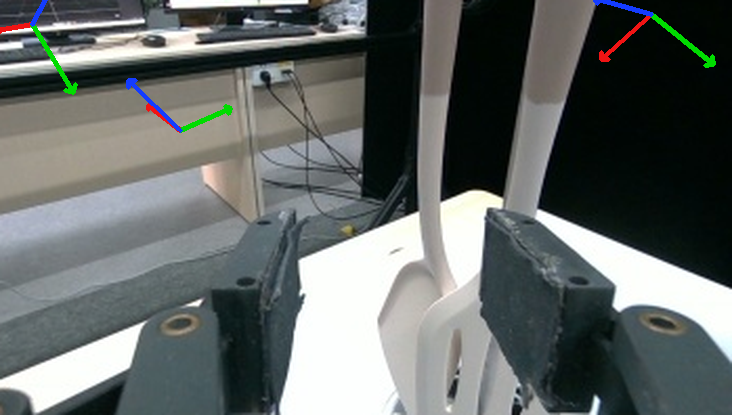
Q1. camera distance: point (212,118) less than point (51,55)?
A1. No.

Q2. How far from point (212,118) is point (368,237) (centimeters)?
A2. From point (368,237) to point (212,118) it is 117 centimeters.

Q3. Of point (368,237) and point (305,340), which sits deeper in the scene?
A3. Between point (368,237) and point (305,340), the one lying at greater depth is point (368,237).

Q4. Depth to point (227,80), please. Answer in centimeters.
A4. The distance from the camera to point (227,80) is 158 centimeters.

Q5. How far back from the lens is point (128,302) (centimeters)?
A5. In this image, the depth of point (128,302) is roughly 144 centimeters.

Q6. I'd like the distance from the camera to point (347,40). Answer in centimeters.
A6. Along the camera's viewing axis, point (347,40) is 129 centimeters out.

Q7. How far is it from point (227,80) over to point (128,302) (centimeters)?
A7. A string stretched from point (227,80) to point (128,302) would measure 81 centimeters.

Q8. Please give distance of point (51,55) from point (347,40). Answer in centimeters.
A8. The distance from point (51,55) to point (347,40) is 89 centimeters.

